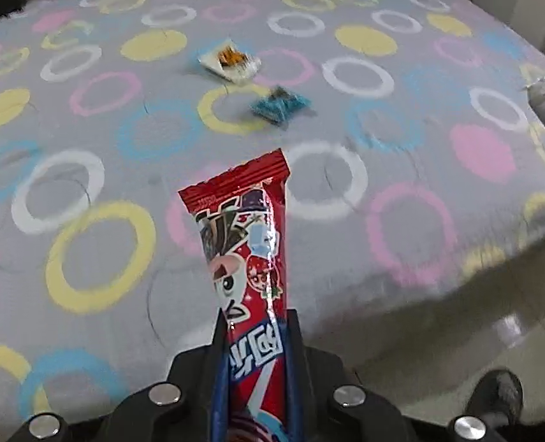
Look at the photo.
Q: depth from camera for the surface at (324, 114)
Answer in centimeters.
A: 45.7 cm
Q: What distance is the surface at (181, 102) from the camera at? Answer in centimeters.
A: 45.6 cm
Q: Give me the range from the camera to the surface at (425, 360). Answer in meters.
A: 0.722 m
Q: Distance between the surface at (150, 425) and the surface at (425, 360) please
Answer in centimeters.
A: 77.7 cm
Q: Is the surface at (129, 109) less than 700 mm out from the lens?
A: yes
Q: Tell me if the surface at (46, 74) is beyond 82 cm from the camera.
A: no
